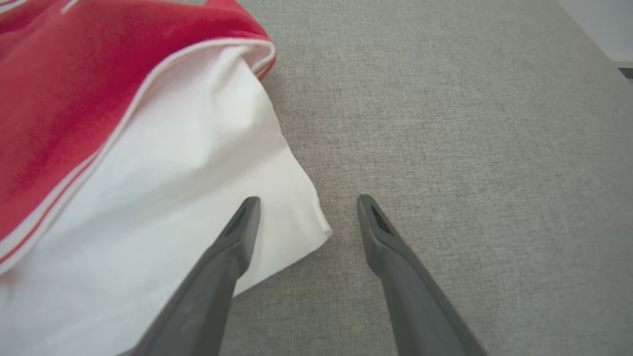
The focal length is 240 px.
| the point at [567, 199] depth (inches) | 5 |
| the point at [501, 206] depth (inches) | 5 |
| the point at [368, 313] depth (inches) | 4 |
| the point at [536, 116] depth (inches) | 6 |
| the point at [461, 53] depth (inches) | 7 |
